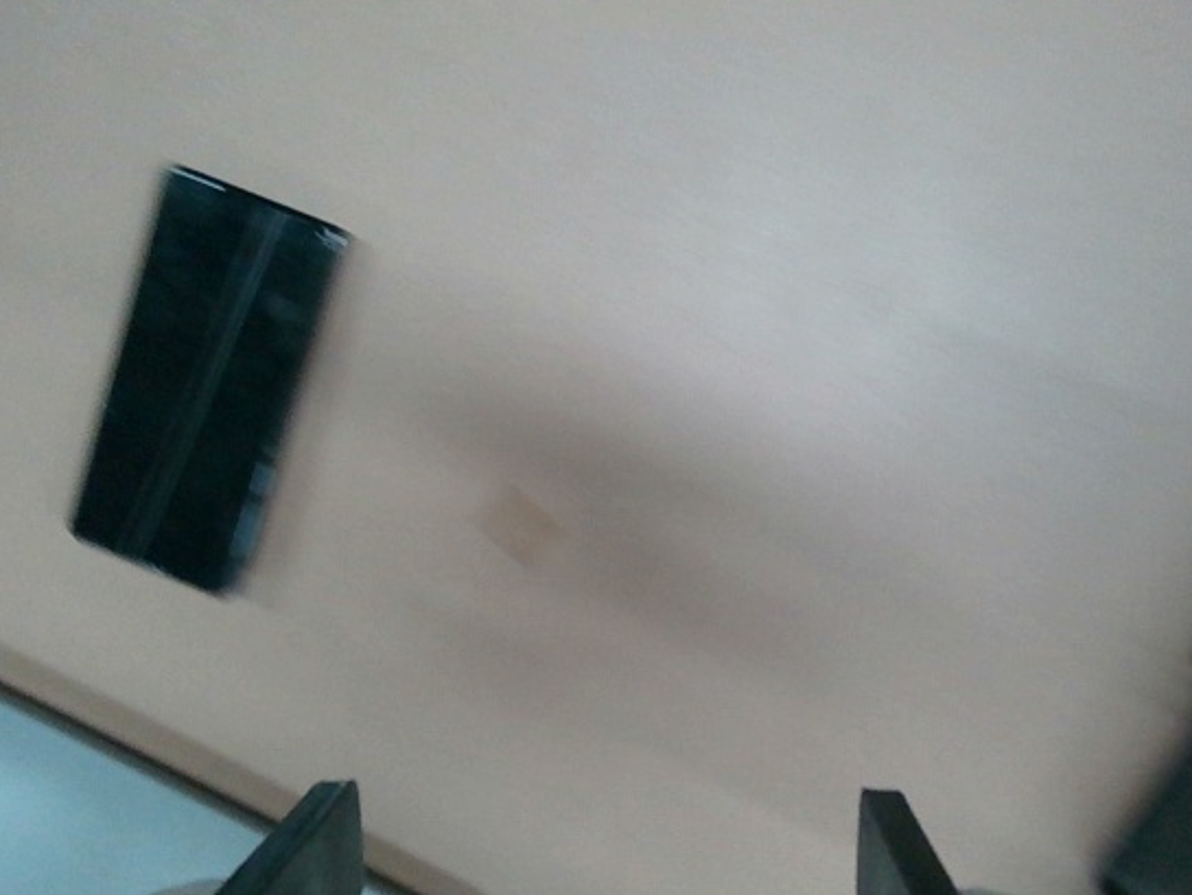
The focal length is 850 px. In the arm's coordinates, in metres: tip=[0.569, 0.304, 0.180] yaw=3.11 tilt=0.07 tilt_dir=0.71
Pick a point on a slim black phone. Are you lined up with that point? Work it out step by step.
Slim black phone: at (241, 265)
Where the gripper would land: (665, 570)
Gap right in the image ~ -0.165 m
Gap up in the image ~ 0.123 m
Image right, in the arm's axes = (cos(yaw), sin(yaw)) = (cos(3.11), sin(3.11)) = (-1.000, 0.032)
Image up, in the arm's axes = (-sin(yaw), cos(yaw)) = (-0.032, -1.000)
Move = gap right * image right + gap up * image up = -0.165 * (-1.000, 0.032) + 0.123 * (-0.032, -1.000) = (0.161, -0.128) m
Target = tip + move = (0.569, 0.304) + (0.161, -0.128) = (0.730, 0.176) m
Distance to move = sqrt(0.161**2 + (-0.128)**2) = 0.206 m
Lined up (within 0.02 m)? 0.206 >= 0.02, so no
